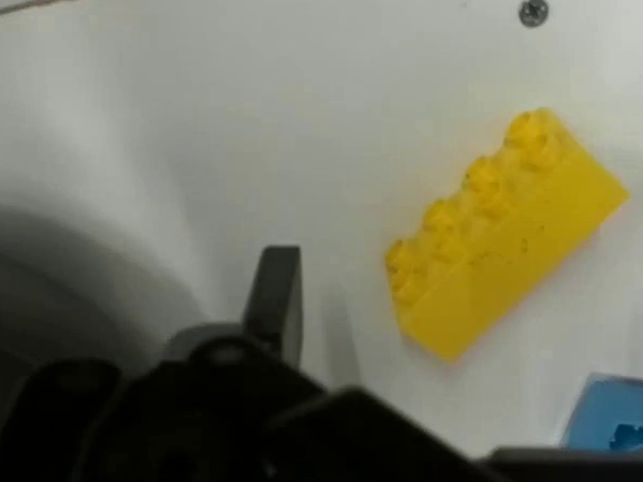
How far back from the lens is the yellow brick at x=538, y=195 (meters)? 0.254 meters.
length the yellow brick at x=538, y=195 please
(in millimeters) About 84 millimeters.
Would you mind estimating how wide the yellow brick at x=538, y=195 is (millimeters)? Roughly 41 millimeters.
